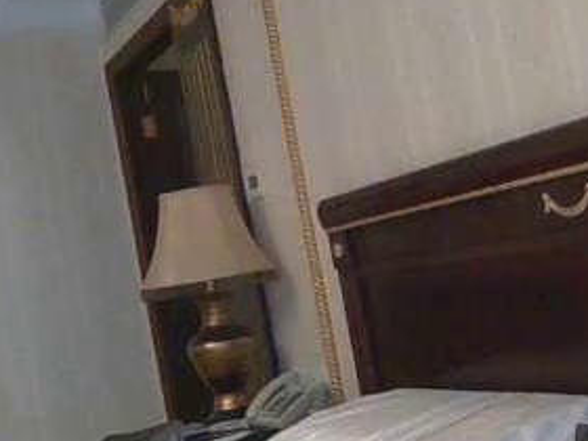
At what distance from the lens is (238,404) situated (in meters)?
2.580

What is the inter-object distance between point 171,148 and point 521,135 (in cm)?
240.0

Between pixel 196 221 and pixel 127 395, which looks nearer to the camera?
pixel 196 221

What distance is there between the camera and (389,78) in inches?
81.99

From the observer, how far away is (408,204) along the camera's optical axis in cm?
198.1

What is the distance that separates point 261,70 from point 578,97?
1287mm

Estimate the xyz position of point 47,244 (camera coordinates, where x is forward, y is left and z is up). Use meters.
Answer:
(3.691, 1.084, -0.110)

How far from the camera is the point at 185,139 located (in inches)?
150.43

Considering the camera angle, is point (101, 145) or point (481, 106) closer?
point (481, 106)

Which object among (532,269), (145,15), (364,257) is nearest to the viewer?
(532,269)

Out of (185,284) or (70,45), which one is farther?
(70,45)

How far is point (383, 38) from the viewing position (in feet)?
6.825

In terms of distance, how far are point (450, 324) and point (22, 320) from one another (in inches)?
89.55

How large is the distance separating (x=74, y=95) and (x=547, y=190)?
2.745 meters

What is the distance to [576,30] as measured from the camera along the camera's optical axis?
5.100 ft

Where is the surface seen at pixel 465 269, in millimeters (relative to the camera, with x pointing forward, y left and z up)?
(1856, -392, -113)

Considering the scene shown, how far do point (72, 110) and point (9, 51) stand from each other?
364 mm

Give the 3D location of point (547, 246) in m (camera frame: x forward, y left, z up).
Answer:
(1.630, -0.510, -0.053)

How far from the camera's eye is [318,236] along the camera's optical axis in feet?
8.100

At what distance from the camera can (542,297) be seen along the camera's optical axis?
1660mm

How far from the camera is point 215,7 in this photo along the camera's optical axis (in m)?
2.885

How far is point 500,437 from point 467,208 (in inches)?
23.35

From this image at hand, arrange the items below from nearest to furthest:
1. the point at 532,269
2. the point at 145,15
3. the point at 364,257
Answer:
the point at 532,269
the point at 364,257
the point at 145,15
